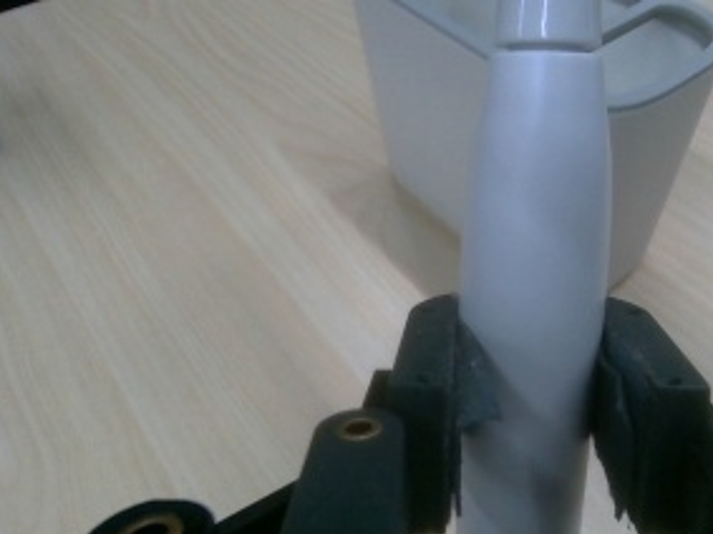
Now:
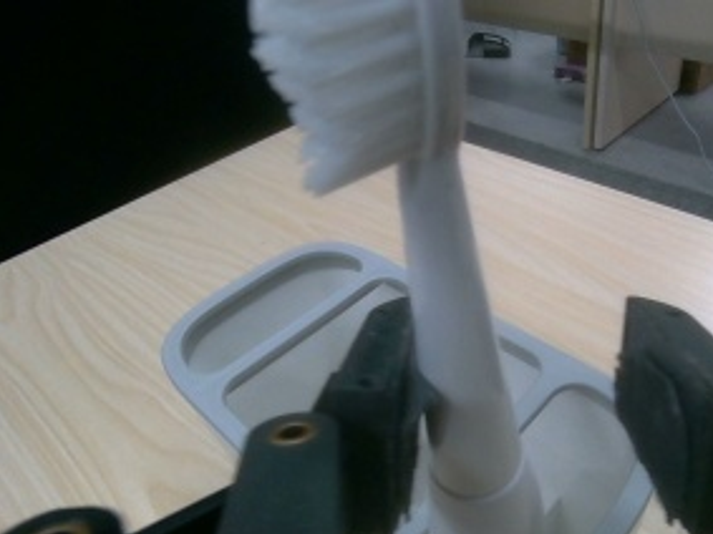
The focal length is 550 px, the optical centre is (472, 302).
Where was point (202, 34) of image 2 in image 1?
out of view
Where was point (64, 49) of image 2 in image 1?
out of view
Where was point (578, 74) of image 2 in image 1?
out of view
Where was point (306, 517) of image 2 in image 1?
on the gripper
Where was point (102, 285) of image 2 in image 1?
[223, 1]
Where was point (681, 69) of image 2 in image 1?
out of view
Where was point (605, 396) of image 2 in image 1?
[690, 19]
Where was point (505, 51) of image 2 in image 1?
out of view
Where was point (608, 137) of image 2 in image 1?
out of view
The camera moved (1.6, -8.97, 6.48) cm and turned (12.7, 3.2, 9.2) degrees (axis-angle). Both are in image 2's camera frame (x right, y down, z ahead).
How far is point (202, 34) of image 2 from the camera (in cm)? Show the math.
Same point in image 1: out of view, so can't triangulate
Depth ≈ 73.2 cm
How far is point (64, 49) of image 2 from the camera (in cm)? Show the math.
Same point in image 1: out of view, so can't triangulate
Depth ≈ 61.8 cm
